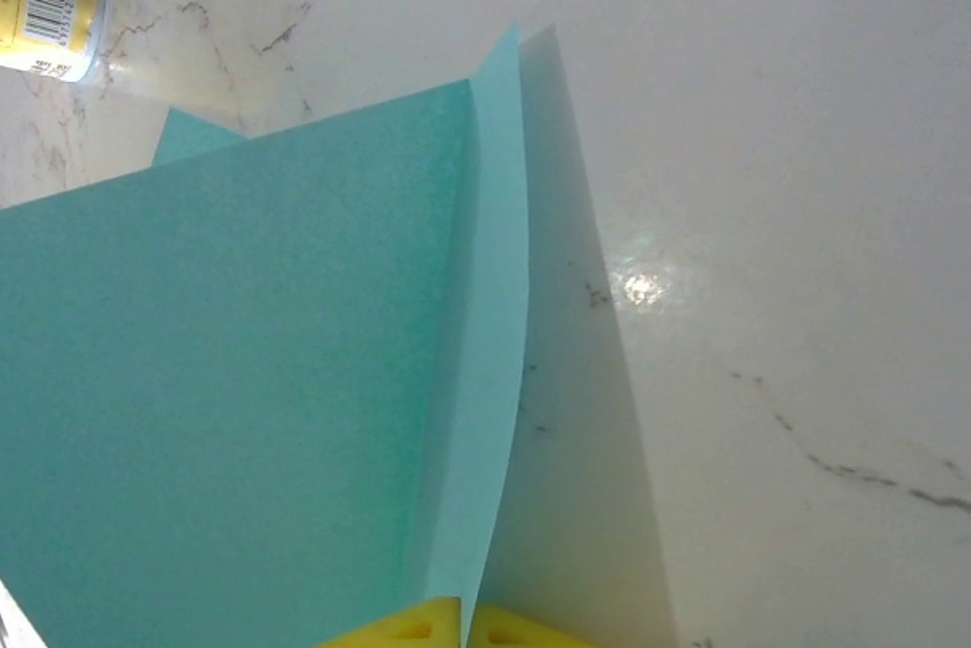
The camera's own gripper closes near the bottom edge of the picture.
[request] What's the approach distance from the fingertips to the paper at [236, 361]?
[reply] 0.016 m
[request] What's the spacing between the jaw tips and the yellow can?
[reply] 0.211 m
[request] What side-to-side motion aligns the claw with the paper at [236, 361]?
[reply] Left: 0.033 m
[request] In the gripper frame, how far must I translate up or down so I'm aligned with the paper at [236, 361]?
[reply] Up: 0.037 m
